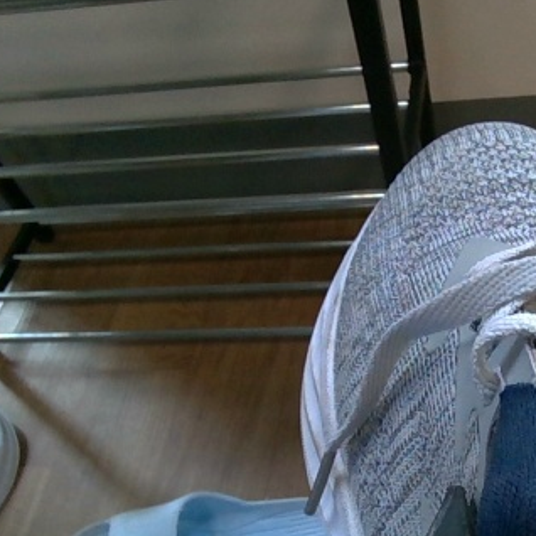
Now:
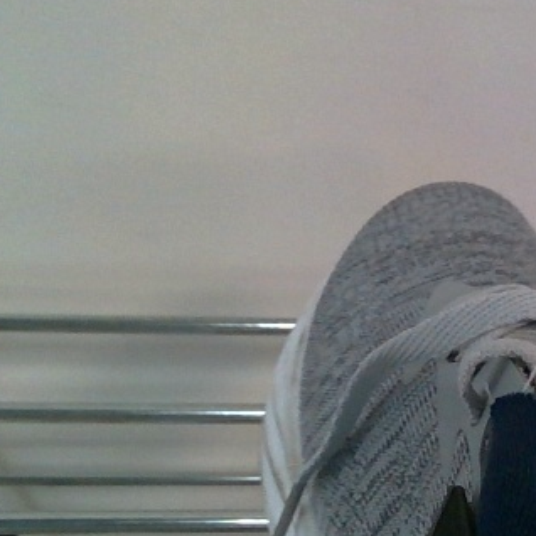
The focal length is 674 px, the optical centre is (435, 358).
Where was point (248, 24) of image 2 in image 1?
out of view
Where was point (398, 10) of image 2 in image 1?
out of view
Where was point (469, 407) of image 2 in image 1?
moved
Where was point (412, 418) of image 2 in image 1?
moved
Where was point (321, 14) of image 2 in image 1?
out of view
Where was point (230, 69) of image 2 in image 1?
out of view
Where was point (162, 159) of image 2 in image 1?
out of view
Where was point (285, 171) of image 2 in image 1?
out of view
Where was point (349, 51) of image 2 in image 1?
out of view
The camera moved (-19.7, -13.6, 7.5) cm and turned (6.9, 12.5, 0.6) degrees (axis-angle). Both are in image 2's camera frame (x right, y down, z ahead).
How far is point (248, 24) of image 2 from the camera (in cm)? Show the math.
In image 1: out of view, so can't triangulate
Depth ≈ 27.7 cm
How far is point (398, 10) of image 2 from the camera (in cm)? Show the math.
In image 1: out of view, so can't triangulate
Depth ≈ 27.8 cm
